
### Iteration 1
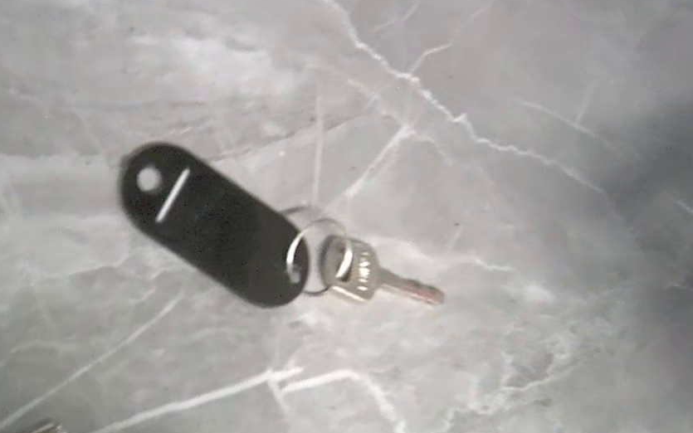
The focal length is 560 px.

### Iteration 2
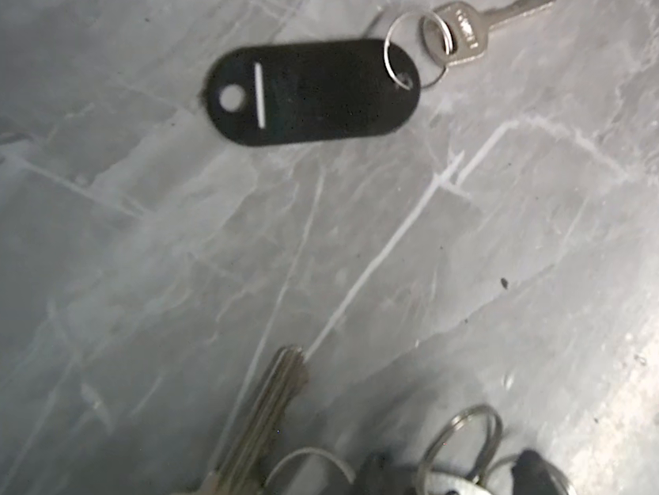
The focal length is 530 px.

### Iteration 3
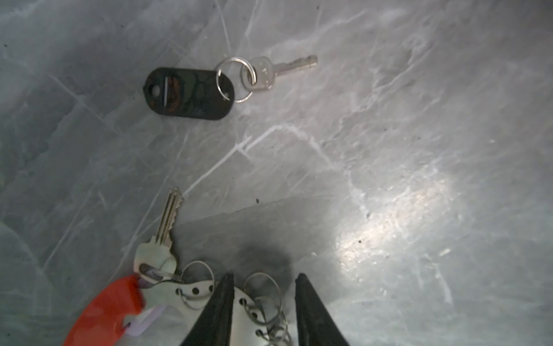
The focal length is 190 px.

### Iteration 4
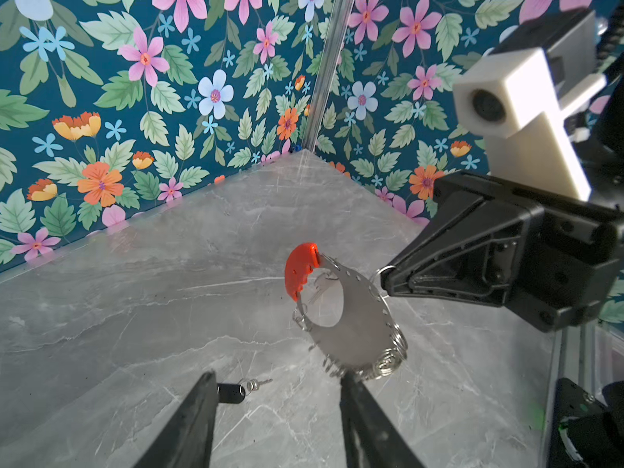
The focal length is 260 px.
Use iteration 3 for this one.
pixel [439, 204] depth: 91 mm
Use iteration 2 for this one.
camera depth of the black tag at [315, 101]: 125 mm
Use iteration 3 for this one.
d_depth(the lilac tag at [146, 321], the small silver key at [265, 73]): 27 mm
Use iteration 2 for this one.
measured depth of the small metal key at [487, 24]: 121 mm
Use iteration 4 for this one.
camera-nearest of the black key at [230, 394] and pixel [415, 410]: The black key at [230, 394]
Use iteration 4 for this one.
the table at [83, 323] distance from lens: 340 mm
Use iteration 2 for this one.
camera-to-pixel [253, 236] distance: 129 mm
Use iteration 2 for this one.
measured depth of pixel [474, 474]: 126 mm
